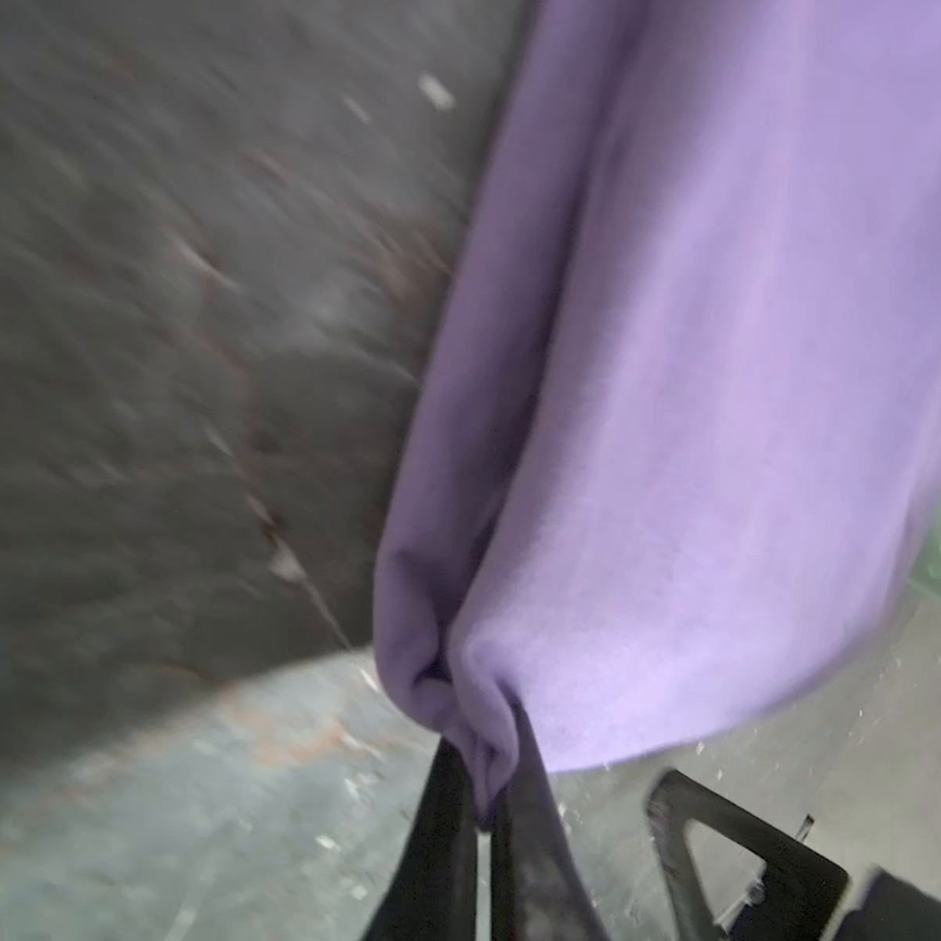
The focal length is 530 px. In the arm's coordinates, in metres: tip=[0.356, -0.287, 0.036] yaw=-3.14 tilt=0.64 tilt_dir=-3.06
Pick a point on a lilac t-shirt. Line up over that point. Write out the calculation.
Lilac t-shirt: pixel (779, 184)
Where the gripper would land: (420, 671)
Error right in the image ≈ 0.054 m
Error up in the image ≈ 0.087 m
Image right, in the arm's axes = (cos(yaw), sin(yaw)) = (cos(-3.14), sin(-3.14)) = (-1.000, -0.002)
Image up, in the arm's axes = (-sin(yaw), cos(yaw)) = (0.002, -1.000)
Move = error right · image right + error up · image up = 0.054 · (-1.000, -0.002) + 0.087 · (0.002, -1.000) = (-0.054, -0.087) m
New position = tip + move = (0.356, -0.287) + (-0.054, -0.087) = (0.302, -0.374) m
Length of the move = √((-0.054)² + (-0.087)²) = 0.102 m
Lined up before moving (within 0.02 m)? 0.102 ≥ 0.02, so no
